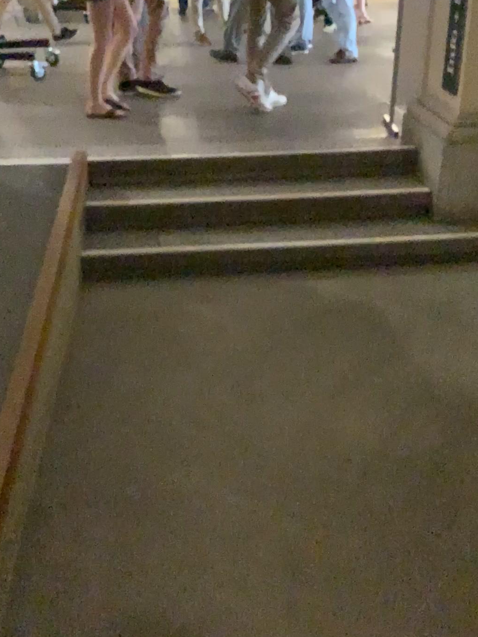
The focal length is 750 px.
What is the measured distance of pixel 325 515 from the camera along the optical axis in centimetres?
215

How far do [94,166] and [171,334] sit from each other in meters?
1.30

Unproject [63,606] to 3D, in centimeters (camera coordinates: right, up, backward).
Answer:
(-43, -71, -188)

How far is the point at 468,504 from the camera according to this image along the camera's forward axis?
2178 millimetres

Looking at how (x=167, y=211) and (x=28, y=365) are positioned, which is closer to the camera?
(x=28, y=365)

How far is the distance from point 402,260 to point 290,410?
4.66 ft

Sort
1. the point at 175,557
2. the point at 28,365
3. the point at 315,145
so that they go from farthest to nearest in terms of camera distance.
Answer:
the point at 315,145 > the point at 28,365 > the point at 175,557

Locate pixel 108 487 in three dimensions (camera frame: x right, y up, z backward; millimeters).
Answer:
(-389, -505, -2274)

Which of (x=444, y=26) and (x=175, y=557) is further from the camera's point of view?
(x=444, y=26)

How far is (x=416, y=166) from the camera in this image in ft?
13.2

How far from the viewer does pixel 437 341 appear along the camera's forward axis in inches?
119

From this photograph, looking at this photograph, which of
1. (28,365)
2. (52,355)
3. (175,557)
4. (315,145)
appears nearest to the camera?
(175,557)

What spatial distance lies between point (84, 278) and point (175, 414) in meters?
1.15

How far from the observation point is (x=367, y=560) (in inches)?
78.7

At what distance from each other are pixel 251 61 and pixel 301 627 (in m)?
3.89

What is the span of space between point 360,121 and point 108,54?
1.62m

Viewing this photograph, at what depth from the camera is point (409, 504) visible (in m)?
2.18

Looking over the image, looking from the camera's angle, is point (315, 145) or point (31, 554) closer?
point (31, 554)

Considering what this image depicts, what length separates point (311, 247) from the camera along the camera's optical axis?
3.61 metres

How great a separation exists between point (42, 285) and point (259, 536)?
4.21ft

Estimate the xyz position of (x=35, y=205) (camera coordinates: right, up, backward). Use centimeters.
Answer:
(-96, 53, -353)

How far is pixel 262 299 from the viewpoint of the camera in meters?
3.39

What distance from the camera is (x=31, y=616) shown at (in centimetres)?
185
